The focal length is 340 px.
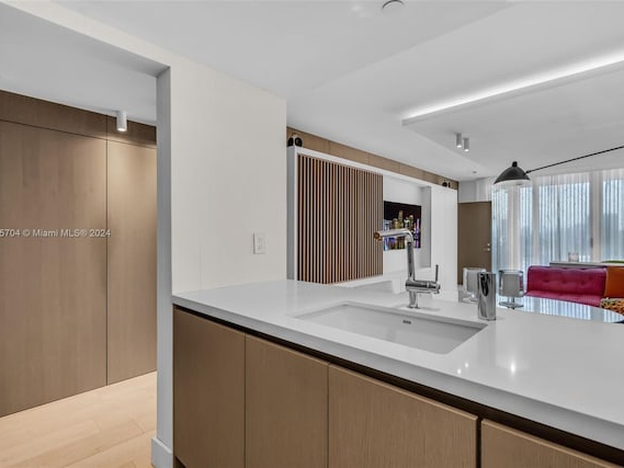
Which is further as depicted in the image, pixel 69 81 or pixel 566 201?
pixel 566 201

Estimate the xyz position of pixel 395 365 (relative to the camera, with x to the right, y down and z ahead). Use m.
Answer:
(0.20, 0.32, 0.82)

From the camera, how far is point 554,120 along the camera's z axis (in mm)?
3131

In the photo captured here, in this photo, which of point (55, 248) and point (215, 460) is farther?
point (55, 248)

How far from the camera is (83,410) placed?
2506 mm

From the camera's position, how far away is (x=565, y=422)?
0.58 metres

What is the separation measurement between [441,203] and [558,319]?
534 centimetres

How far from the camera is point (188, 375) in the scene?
166cm

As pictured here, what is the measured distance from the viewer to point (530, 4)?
5.29 ft

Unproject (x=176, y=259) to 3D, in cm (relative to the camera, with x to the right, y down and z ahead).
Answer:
(-70, 13, 181)

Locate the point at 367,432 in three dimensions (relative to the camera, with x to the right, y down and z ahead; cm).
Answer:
(14, 50, 87)

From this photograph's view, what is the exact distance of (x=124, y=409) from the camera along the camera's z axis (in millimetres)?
2512

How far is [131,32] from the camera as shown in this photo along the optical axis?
1.64m

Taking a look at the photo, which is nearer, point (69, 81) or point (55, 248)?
point (69, 81)

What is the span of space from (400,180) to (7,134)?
4.40 meters

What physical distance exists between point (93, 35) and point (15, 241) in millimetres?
1713

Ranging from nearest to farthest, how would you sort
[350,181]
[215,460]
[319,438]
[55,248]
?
[319,438], [215,460], [55,248], [350,181]

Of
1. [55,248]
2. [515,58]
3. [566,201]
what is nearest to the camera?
[515,58]

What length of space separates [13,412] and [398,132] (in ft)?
13.4

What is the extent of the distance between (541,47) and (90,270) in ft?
11.6

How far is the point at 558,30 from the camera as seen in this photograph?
6.04ft

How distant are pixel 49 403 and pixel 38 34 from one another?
2499 millimetres

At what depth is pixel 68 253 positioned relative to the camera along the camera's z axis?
2704 millimetres
